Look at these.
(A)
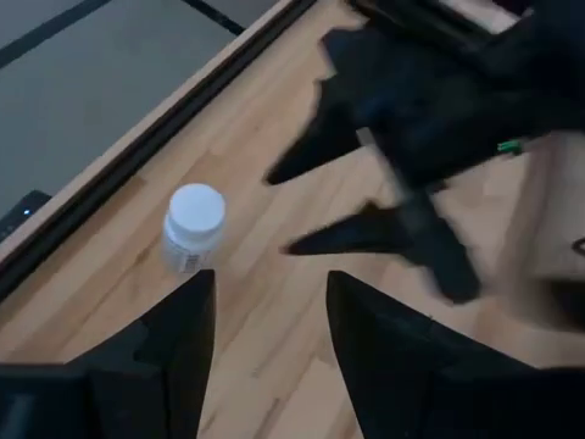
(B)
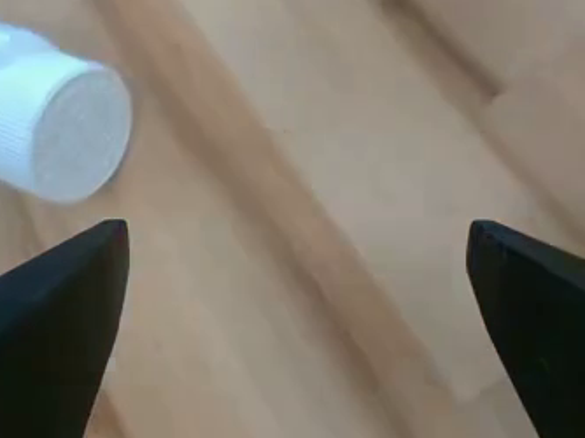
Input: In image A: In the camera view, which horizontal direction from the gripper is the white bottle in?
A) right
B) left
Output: B)
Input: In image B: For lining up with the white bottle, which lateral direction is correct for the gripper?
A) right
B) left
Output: B)
